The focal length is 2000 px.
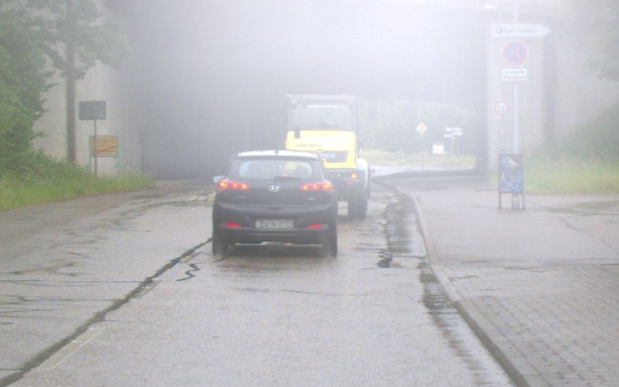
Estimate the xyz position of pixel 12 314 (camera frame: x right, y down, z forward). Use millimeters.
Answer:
(-2540, 1027, 17104)

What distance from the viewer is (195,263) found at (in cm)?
2465

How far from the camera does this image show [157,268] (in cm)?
2311

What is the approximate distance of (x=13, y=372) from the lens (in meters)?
13.0

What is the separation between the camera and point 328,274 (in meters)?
22.8

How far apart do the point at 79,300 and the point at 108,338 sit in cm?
327

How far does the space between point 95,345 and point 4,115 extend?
35.6 m

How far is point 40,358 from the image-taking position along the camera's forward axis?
45.0 ft

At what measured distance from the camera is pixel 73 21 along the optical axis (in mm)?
61235

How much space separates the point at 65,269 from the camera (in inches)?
902

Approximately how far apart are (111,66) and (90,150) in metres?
3.11

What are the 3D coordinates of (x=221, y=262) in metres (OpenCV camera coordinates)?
(-1.08, 0.86, 24.73)

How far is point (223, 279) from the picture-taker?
21492 mm

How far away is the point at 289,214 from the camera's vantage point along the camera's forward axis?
26.5 meters

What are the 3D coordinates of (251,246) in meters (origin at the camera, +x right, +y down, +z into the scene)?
(-0.76, 0.70, 26.61)
